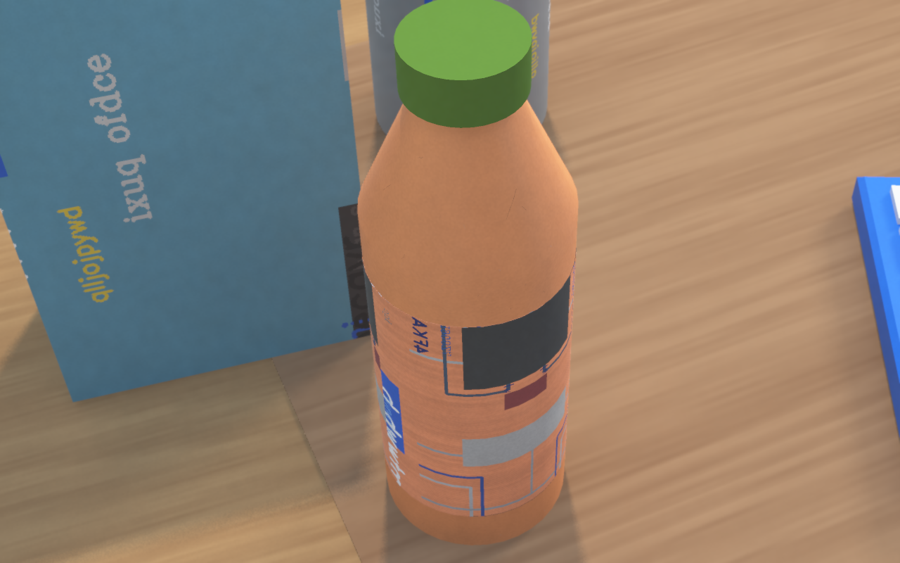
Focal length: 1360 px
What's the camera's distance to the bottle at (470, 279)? 12.3 inches
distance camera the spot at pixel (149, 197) 15.0 inches
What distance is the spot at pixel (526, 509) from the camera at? 15.3 inches
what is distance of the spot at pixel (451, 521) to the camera 15.2 inches
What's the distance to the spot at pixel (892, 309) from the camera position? 17.0 inches
